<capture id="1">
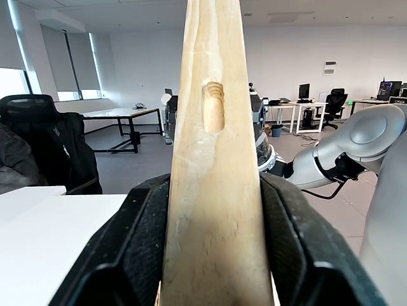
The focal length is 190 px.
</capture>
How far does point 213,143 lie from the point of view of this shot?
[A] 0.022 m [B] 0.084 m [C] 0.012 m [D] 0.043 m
B
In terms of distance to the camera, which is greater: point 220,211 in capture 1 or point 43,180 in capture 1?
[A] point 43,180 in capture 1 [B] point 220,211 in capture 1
A
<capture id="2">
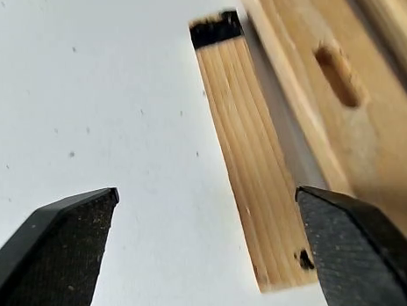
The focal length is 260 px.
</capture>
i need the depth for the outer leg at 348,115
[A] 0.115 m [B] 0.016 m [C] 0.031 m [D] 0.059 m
A
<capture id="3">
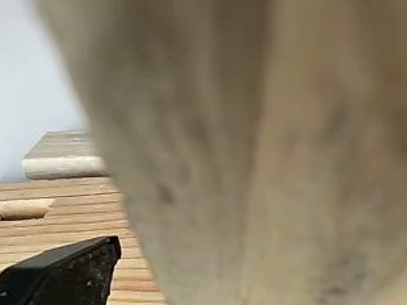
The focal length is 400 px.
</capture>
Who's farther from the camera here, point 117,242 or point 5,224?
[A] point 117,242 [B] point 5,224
B
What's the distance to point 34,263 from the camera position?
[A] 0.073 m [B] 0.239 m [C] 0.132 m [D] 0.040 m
A
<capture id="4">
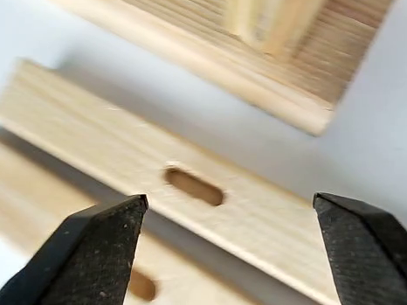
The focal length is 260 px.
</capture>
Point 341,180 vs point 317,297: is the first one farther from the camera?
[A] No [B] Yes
B
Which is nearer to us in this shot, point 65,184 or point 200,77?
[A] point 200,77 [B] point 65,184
B
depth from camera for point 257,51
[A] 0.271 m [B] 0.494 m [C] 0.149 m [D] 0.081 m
C
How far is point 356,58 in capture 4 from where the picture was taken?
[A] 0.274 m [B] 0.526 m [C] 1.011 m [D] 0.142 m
D
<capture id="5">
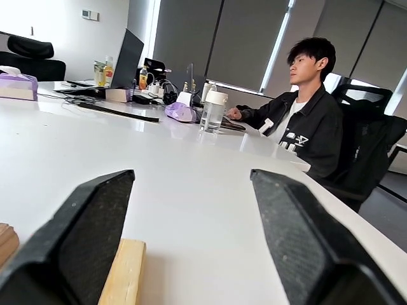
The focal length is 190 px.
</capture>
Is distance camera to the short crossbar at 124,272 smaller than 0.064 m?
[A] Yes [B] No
B
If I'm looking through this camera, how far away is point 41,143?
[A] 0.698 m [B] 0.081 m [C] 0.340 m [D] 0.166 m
C
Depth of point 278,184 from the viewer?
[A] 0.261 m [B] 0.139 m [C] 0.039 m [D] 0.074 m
D
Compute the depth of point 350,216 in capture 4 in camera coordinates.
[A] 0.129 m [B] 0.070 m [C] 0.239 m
B
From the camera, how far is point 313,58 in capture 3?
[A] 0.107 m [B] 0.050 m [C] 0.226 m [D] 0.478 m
B
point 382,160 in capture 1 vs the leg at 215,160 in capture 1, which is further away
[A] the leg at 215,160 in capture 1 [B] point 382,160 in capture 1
B
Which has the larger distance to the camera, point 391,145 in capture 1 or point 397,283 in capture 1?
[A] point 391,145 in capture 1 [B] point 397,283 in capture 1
A
